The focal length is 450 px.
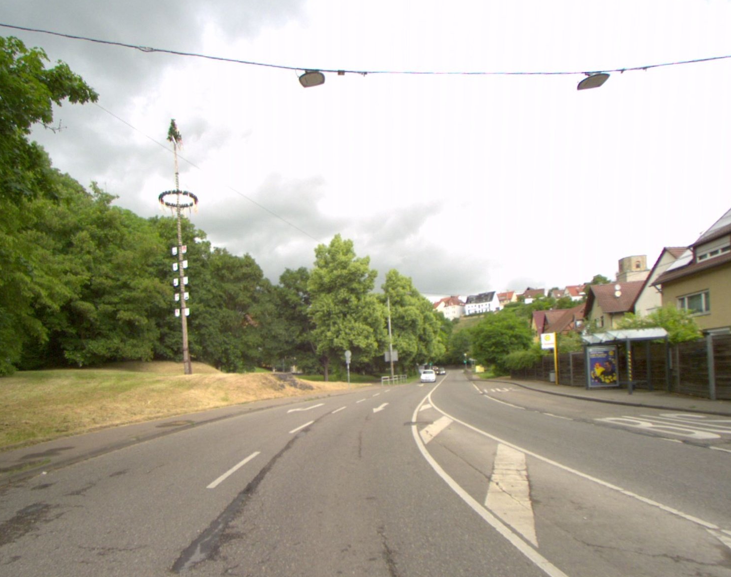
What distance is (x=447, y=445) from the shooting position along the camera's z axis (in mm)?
9848

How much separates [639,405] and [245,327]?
5122cm

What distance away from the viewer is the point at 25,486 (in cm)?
608

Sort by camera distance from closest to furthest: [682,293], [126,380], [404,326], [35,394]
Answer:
[35,394] < [126,380] < [682,293] < [404,326]

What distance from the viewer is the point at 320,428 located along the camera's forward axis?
43.3ft

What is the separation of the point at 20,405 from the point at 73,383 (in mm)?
8053

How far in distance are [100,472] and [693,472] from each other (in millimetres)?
9812

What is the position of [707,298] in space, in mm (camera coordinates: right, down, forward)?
(20369, 914, 30608)

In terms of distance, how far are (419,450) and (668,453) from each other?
14.7 feet

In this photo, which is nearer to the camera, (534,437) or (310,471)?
(310,471)

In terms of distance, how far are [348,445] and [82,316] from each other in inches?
1432

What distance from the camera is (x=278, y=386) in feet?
91.8

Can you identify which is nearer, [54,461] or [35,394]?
[54,461]

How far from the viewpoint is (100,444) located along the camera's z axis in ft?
32.1

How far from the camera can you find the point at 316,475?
700 centimetres

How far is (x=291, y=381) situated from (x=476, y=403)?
13331 mm

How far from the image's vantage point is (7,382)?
19.6m

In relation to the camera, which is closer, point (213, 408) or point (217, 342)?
point (213, 408)

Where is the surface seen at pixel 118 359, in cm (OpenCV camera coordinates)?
(-2380, 656, 4035)

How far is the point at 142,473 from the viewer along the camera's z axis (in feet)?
23.4

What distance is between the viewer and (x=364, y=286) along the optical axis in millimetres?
46096

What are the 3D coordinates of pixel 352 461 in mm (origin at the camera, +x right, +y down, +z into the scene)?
(-260, 3221, 8079)

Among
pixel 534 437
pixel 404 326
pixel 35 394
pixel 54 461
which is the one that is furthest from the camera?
pixel 404 326
